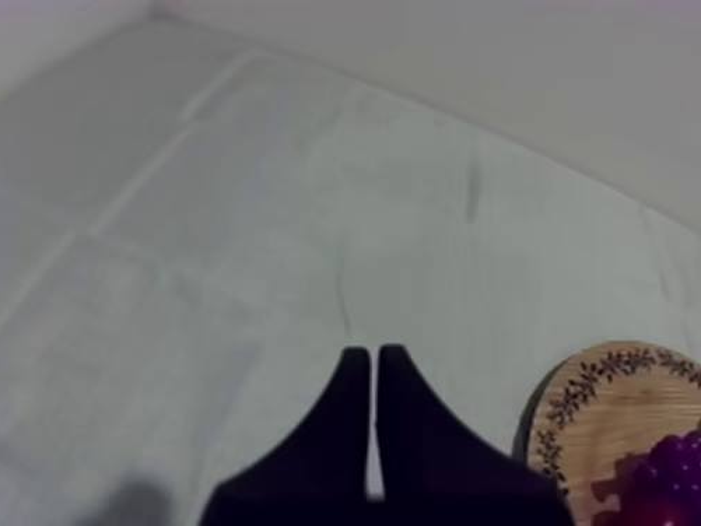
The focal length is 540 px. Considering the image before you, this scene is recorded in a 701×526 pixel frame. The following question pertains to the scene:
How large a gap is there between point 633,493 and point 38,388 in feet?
1.227

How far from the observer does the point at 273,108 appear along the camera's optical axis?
561 mm

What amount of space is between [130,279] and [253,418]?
0.448 feet

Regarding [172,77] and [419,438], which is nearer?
[419,438]

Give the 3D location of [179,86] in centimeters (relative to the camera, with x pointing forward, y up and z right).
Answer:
(55.1, 19.4, -18.8)

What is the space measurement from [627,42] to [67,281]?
618mm

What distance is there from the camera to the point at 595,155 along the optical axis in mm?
631

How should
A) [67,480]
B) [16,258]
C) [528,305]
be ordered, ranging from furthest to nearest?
[528,305] > [16,258] > [67,480]

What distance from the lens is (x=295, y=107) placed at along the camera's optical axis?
57.6 centimetres

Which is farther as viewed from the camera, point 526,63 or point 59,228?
point 526,63

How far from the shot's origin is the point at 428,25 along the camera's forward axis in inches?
23.81

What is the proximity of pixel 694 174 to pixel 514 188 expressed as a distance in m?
0.276

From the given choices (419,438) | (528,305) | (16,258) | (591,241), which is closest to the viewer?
(419,438)

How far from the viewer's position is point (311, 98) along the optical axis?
59.4 cm

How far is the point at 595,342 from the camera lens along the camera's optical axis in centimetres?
42.5

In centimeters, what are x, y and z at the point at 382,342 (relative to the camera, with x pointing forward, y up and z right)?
(36.8, -5.4, 2.2)

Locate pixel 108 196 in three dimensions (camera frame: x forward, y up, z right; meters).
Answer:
(0.409, 0.054, -0.198)

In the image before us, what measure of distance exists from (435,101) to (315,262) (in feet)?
1.136

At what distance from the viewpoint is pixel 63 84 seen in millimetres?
506

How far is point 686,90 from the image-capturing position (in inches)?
21.32

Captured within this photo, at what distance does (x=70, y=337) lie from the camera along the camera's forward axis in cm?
31.3

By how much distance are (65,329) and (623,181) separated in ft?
2.117

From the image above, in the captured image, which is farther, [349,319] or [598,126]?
[598,126]
